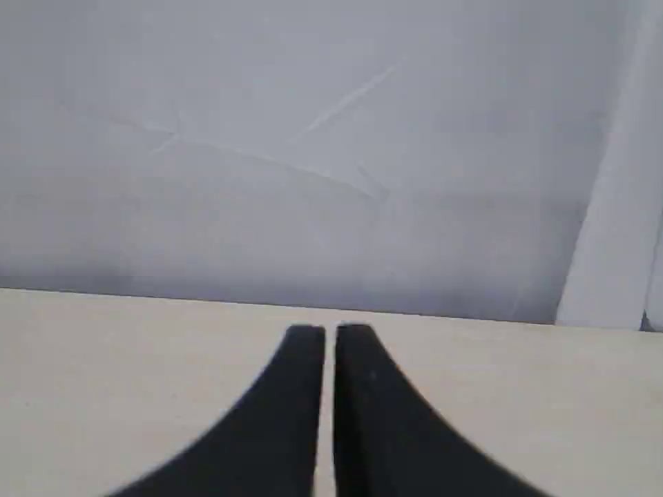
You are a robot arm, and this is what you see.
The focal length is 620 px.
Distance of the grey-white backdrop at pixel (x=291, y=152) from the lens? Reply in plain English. The image puts the grey-white backdrop at pixel (x=291, y=152) at a depth of 71.8cm.
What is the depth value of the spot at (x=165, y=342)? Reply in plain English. Judging by eye, the spot at (x=165, y=342) is 61.8cm from the camera.
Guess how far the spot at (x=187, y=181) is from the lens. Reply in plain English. Seen from the camera, the spot at (x=187, y=181) lies at a depth of 73.3cm.
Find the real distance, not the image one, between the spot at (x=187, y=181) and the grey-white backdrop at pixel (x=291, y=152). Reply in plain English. The vector from the spot at (x=187, y=181) to the grey-white backdrop at pixel (x=291, y=152) has a length of 13.0cm.
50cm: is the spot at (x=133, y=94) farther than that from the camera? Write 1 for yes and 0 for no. 1
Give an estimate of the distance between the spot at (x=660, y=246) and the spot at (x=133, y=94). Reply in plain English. A string stretched from the spot at (x=660, y=246) to the spot at (x=133, y=94) would measure 62.0cm.
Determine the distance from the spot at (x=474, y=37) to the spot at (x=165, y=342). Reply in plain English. From the spot at (x=474, y=37) to the spot at (x=165, y=342) it is 45.6cm.
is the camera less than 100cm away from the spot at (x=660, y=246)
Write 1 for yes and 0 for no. 1
